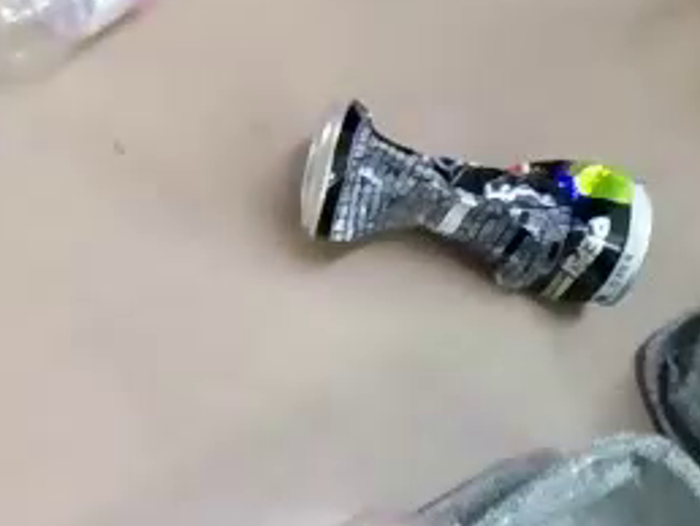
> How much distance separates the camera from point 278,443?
around 358 mm
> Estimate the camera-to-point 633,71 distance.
around 455 mm
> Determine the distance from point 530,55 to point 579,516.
around 213 mm
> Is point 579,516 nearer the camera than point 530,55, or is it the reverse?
point 579,516
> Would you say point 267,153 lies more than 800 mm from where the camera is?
no
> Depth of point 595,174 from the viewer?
around 365 mm
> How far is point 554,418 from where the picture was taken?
around 384 mm
